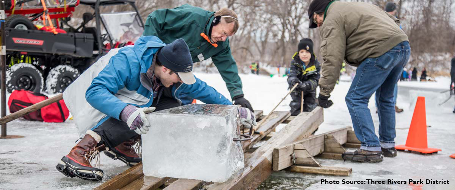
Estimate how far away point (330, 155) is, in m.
3.652
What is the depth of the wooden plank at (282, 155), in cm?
291.0
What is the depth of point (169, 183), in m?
2.523
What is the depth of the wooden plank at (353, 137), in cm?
430.1
